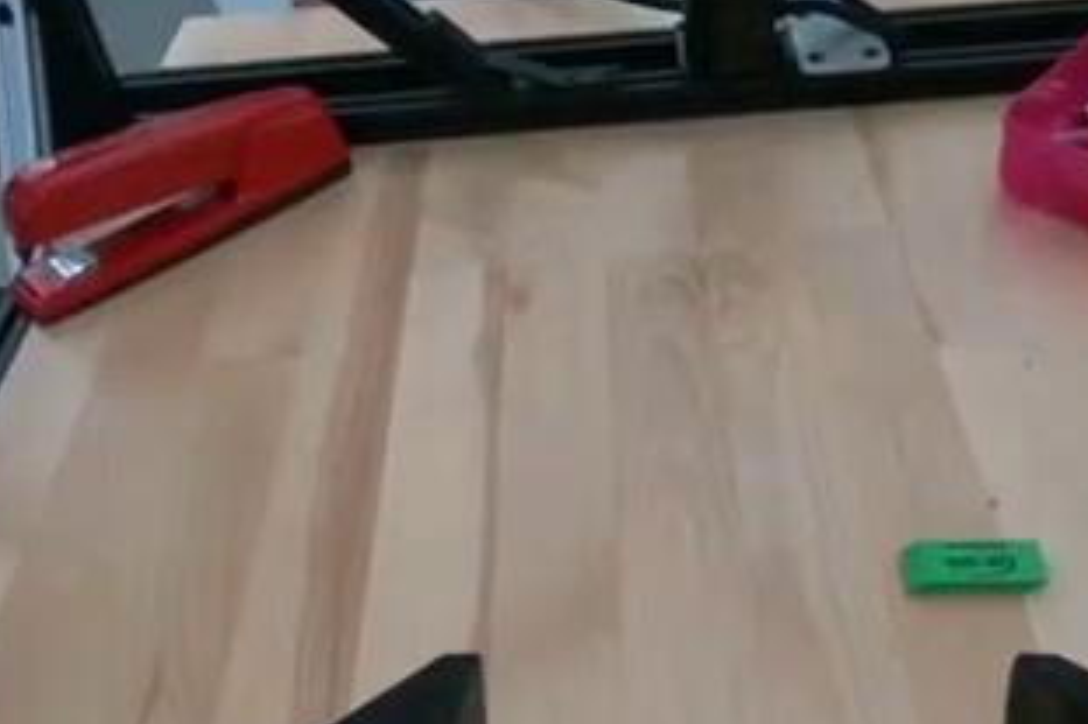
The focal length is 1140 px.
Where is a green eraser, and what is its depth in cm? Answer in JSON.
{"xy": [946, 564], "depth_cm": 40.1}
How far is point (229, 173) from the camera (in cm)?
56.6
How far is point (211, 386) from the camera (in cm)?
50.0
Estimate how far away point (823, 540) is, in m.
0.419
